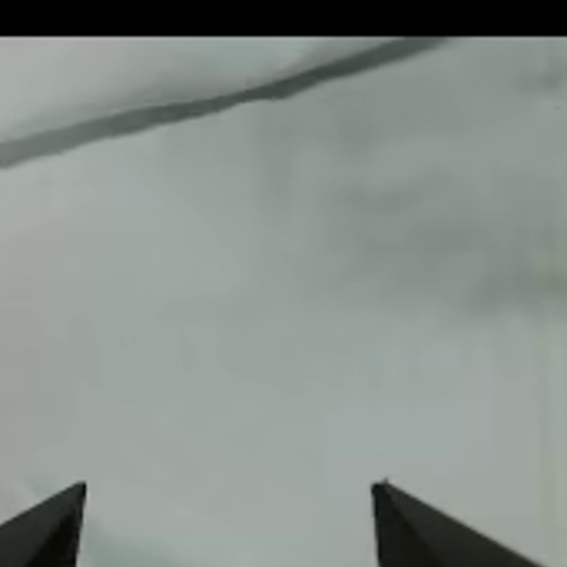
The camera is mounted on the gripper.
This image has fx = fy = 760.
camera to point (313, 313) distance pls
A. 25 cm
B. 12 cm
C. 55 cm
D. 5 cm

A

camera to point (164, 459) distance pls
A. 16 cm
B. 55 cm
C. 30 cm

C

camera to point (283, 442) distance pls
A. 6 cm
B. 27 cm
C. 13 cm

B

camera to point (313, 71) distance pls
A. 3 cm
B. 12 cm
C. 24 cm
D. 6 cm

C

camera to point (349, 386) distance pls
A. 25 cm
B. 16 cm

A

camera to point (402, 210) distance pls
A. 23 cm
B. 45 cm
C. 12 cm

A

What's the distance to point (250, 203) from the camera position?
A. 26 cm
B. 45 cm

A

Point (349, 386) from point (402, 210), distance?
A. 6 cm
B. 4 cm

A

